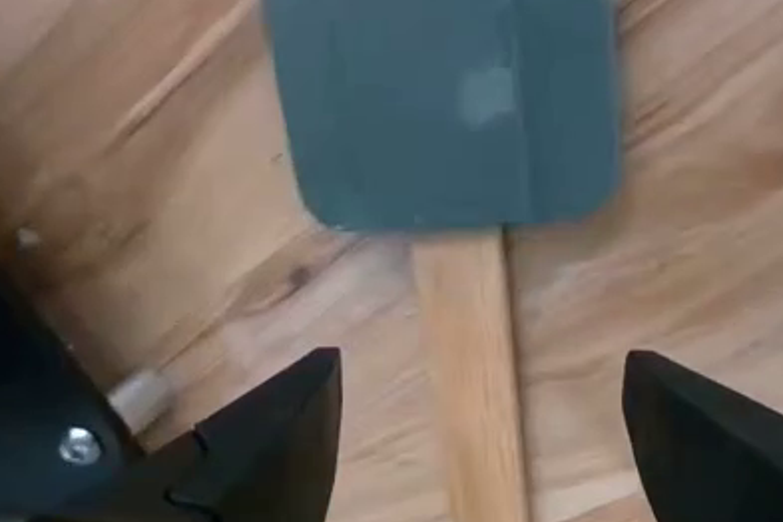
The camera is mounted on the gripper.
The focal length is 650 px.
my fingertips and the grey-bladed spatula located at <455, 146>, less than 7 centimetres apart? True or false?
True

